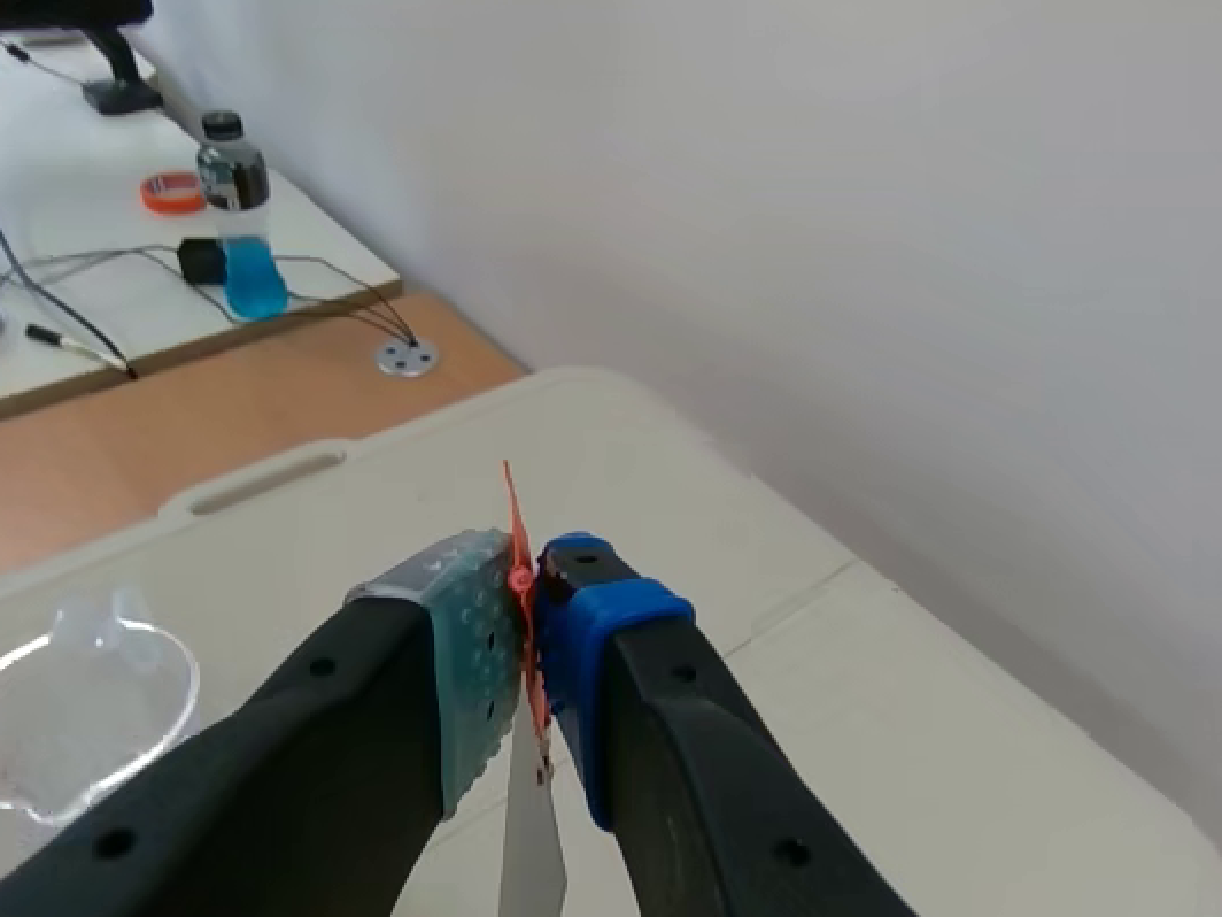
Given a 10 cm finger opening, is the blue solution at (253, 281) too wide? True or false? False.
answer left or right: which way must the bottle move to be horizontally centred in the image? right
